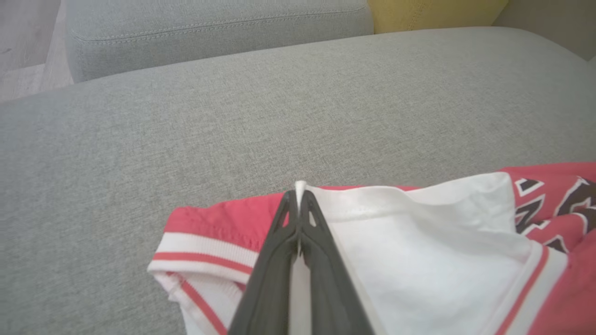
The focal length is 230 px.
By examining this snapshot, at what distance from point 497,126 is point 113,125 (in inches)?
12.71

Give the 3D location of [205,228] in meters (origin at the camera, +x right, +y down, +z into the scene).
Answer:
(-0.042, 0.023, 0.103)

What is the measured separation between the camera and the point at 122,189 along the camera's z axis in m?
0.14

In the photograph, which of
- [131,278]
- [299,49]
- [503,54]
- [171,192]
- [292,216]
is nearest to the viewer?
[292,216]

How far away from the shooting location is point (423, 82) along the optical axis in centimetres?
22.9

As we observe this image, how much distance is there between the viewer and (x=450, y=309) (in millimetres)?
98

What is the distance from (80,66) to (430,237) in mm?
474

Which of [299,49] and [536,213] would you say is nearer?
[536,213]

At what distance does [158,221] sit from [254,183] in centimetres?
5.9

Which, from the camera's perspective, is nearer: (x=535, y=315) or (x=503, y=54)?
(x=535, y=315)

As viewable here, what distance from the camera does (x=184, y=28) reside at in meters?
0.33

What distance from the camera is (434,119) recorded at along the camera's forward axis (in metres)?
0.20

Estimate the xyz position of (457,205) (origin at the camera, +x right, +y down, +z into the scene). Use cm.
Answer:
(7.9, 1.4, 11.1)

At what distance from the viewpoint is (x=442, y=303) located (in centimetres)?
9.8

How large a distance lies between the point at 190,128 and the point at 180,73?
0.08 meters

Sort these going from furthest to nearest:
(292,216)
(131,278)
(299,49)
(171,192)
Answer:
(299,49) → (171,192) → (131,278) → (292,216)

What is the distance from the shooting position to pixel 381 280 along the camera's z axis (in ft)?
0.34

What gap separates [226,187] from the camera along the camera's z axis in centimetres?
14.4

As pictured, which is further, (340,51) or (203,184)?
(340,51)

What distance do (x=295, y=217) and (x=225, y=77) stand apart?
18.0 centimetres

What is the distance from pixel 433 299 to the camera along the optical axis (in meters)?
0.10

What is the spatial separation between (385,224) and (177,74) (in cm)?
22.4

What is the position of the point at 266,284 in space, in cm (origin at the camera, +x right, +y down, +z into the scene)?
(-0.9, 2.9, 6.1)
